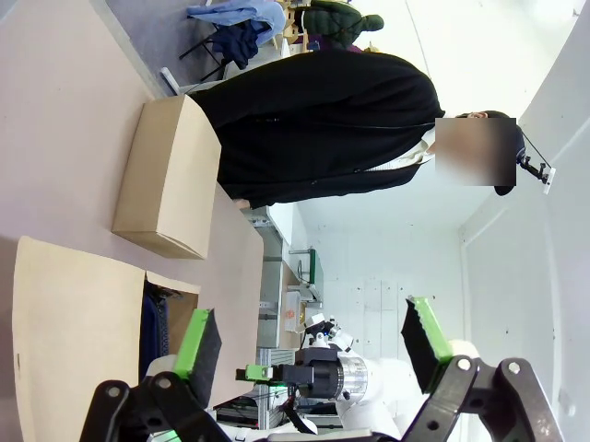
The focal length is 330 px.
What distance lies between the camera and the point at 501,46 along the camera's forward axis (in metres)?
1.93

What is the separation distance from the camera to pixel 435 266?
11.933 ft

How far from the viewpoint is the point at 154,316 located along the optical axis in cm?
42.8

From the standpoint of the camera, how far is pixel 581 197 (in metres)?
1.56

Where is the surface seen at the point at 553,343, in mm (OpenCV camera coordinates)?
(1766, 806, 1689)

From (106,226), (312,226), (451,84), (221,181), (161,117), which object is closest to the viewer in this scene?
(106,226)

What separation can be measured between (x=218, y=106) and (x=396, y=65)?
440 millimetres

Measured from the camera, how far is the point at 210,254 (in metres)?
0.82

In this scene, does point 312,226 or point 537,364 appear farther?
point 312,226

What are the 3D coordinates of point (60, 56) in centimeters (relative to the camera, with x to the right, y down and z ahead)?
(-30.9, -22.3, 32.2)

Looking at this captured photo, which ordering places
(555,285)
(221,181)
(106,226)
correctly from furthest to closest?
(555,285) → (221,181) → (106,226)

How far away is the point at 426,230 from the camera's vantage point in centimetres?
383.3

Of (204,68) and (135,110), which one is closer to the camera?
(135,110)

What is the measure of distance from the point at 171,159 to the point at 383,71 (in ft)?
1.73

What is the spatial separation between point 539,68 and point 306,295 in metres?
2.66

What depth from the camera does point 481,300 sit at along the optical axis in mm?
2993

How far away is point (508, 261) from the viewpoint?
99.47 inches

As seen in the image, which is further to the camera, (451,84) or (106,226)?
(451,84)

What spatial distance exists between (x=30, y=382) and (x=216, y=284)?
0.65 meters

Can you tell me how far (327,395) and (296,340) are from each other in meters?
2.08

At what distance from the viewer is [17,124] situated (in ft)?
0.89

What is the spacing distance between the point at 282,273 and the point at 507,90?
2361 millimetres

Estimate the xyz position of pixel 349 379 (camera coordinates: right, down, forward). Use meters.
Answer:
(0.092, 0.257, 0.513)
